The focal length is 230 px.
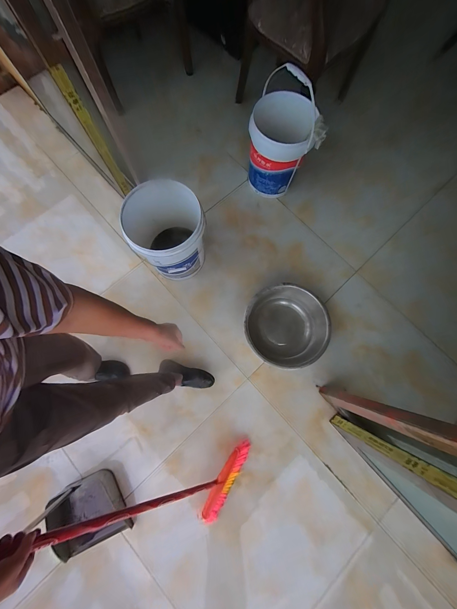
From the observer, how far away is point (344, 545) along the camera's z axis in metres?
0.92

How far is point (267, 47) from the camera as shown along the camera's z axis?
113.6 centimetres

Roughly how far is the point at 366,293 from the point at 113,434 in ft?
4.60

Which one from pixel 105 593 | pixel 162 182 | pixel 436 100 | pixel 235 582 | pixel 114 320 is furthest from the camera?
pixel 436 100

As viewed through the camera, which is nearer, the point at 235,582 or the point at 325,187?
the point at 235,582

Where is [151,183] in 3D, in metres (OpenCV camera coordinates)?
(-0.289, -0.458, 0.868)

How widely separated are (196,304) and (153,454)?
68.5 centimetres

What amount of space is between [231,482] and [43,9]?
1.57m

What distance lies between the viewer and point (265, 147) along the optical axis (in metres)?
1.02

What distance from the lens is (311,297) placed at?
40.45 inches

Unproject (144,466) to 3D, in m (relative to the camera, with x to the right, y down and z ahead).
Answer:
(-0.361, 0.693, 0.983)

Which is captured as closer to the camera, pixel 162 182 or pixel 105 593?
pixel 162 182

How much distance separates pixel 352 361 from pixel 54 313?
3.800 feet

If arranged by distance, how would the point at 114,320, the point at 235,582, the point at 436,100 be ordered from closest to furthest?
the point at 114,320 < the point at 235,582 < the point at 436,100

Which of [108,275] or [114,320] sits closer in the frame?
[114,320]

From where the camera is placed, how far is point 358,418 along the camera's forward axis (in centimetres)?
92.7

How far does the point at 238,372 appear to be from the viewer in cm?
108.5

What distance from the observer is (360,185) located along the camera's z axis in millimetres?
1363

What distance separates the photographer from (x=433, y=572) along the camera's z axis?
0.94m

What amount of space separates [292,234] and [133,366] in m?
1.10

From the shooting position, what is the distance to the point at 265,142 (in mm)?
1009

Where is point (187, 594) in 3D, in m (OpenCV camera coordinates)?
(-0.168, 1.185, 0.940)

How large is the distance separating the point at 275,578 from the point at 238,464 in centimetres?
47.4
